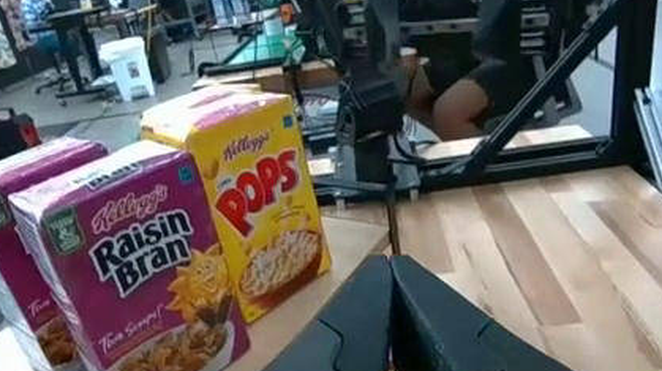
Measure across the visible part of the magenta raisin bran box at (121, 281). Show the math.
Physical size ~ 7.4 cm
Endpoints: (62, 307), (217, 241)
Size in the image = sqrt((217 - 62)**2 + (307 - 241)**2) = 168 px
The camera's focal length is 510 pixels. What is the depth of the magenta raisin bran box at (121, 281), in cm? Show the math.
Distance from the camera = focal length * physical size / size in the image = 510 * 7.4 / 168 = 22.5 cm
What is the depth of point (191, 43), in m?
5.002
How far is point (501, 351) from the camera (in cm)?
6.5
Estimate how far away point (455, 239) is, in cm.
63.5
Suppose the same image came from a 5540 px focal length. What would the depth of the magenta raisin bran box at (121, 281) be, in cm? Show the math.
Distance from the camera = focal length * physical size / size in the image = 5540 * 7.4 / 168 = 244.0 cm
